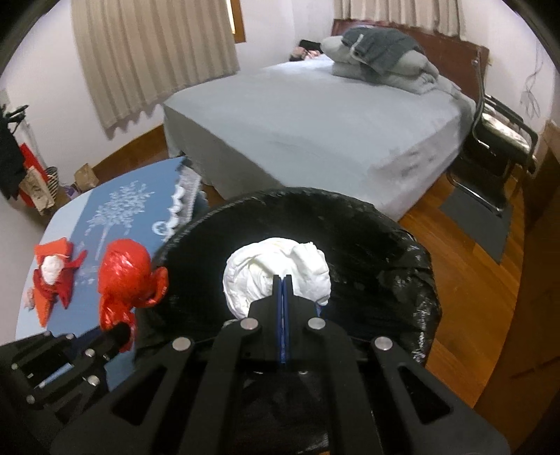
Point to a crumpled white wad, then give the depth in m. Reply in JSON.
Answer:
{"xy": [277, 270], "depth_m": 0.127}

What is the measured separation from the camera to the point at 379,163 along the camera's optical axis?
46.4 cm

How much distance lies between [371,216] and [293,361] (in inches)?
8.99

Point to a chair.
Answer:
(497, 140)

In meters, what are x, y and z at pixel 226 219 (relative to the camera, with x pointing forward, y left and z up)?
(0.315, 0.083, 0.016)

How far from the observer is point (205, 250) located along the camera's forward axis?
303 millimetres

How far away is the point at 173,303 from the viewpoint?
0.821 ft

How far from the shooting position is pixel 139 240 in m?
0.307

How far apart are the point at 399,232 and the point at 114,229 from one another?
482 millimetres

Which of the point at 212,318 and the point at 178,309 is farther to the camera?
the point at 212,318

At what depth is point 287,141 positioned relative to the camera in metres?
0.530

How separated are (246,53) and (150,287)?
2.714 meters

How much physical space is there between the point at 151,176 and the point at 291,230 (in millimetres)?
362

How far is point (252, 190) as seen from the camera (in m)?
0.643

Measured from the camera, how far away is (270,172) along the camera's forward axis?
1.639 ft

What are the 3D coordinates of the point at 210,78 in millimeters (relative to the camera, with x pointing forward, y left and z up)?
(1769, 755, 1603)

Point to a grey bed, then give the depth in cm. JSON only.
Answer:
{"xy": [315, 123], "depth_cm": 59.3}

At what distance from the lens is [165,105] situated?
1293 mm

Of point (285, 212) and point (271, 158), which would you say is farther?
point (271, 158)

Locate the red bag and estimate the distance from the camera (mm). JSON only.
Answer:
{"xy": [124, 277], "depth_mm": 116}

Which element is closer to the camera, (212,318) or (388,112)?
(212,318)
